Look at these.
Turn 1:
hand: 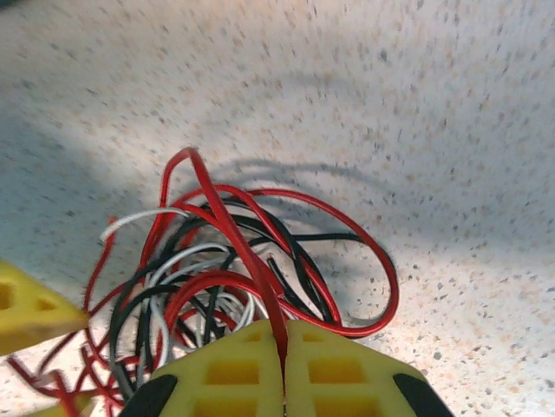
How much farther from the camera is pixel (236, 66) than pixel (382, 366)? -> 10.2 centimeters.
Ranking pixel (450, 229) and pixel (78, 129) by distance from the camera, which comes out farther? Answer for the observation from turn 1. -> Pixel (78, 129).
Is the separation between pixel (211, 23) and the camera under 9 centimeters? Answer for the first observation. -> No.
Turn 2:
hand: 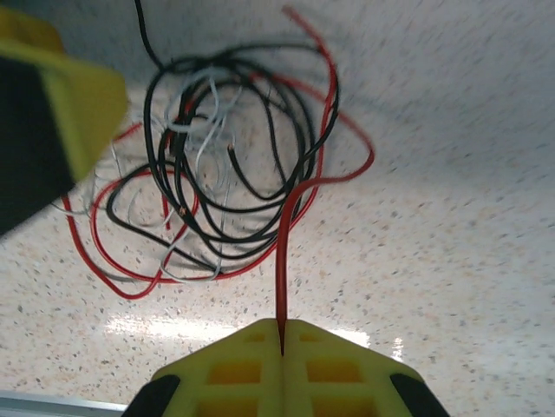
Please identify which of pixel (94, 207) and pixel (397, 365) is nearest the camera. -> Pixel (397, 365).
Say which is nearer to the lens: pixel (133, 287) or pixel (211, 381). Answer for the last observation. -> Pixel (211, 381).
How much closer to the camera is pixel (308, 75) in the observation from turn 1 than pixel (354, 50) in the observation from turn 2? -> 5.3 centimeters.
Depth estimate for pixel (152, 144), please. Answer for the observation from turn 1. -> 17.6 centimeters.
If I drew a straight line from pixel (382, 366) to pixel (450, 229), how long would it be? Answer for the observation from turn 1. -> 11.2 centimeters.
